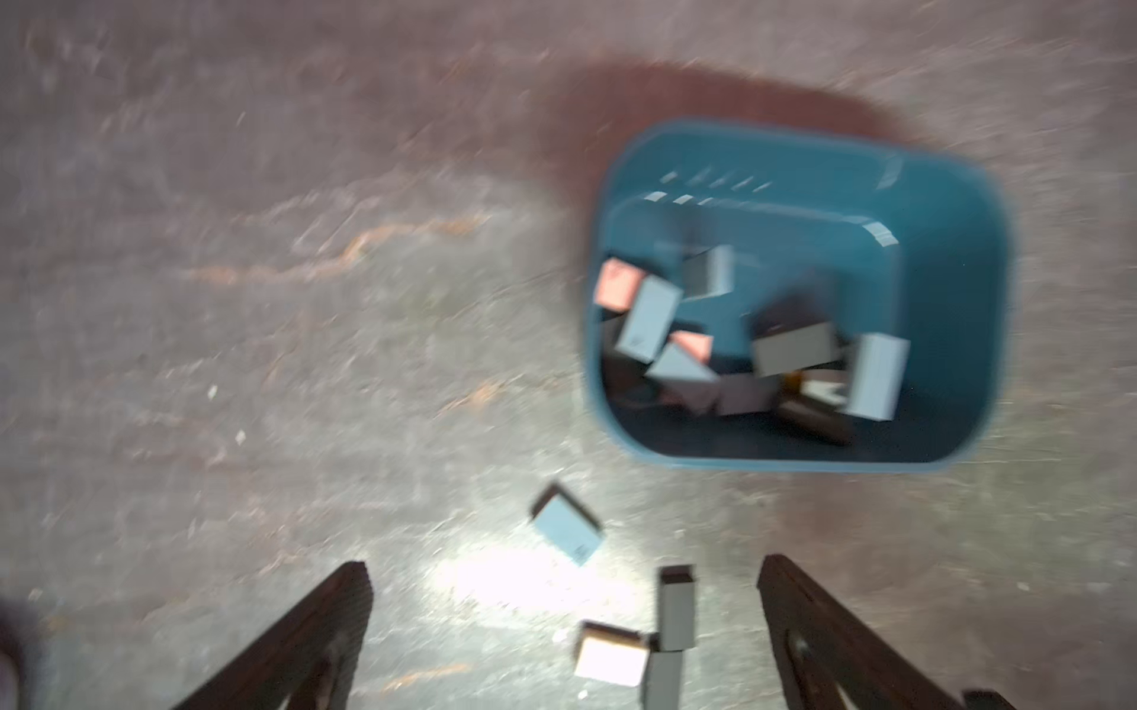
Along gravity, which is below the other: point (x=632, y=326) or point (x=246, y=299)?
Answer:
point (x=246, y=299)
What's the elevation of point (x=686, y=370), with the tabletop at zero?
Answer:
0.022 m
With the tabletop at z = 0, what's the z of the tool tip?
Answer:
0.167 m
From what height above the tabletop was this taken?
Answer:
0.259 m
